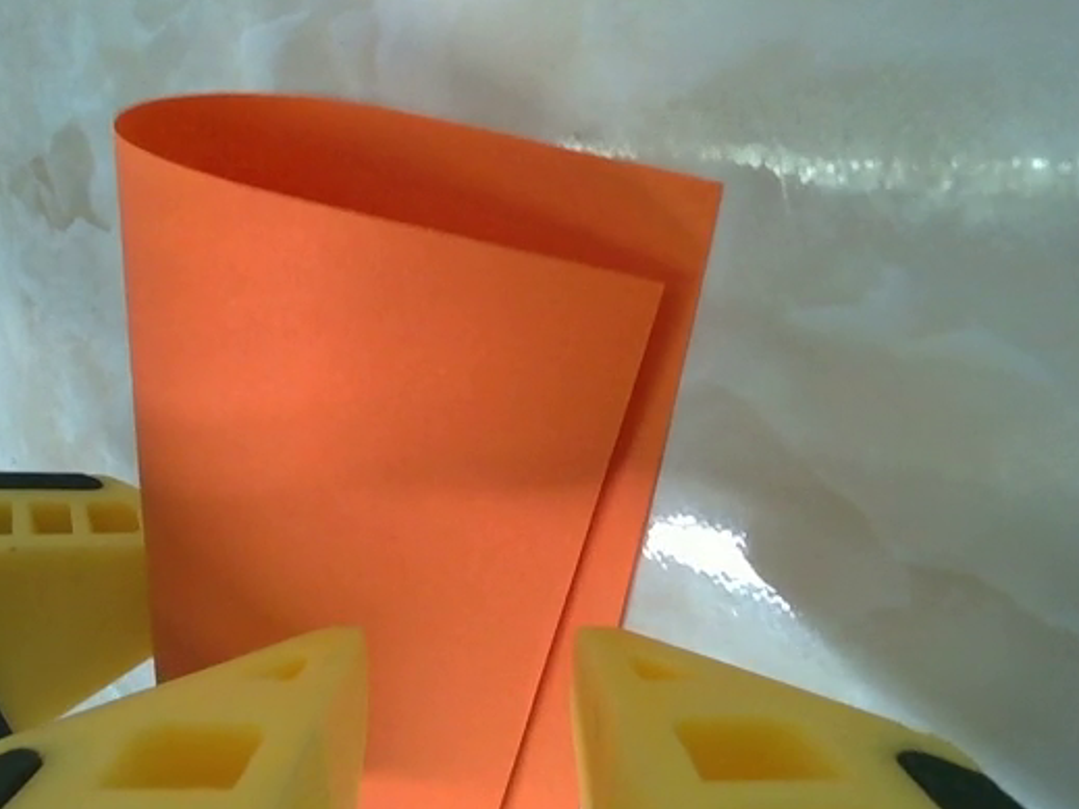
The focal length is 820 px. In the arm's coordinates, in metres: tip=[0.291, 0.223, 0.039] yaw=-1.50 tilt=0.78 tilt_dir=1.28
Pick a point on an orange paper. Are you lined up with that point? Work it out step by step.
Orange paper: at (504, 408)
Going straight down, the gripper lands at: (600, 584)
Gap right in the picture ≈ -0.006 m
Gap up in the picture ≈ 0.027 m
Picture right, in the arm's axes = (cos(yaw), sin(yaw)) = (cos(-1.50), sin(-1.50)) = (0.071, -0.997)
Picture up, in the arm's axes = (-sin(yaw), cos(yaw)) = (0.997, 0.071)
Move = gap right × picture right + gap up × picture up = -0.006 × (0.071, -0.997) + 0.027 × (0.997, 0.071) = (0.026, 0.008) m
New position = tip + move = (0.291, 0.223) + (0.026, 0.008) = (0.317, 0.231) m
Distance to move = √(0.026² + 0.008²) = 0.027 m
Lined up (within 0.02 m)? 0.027 ≥ 0.02, so no
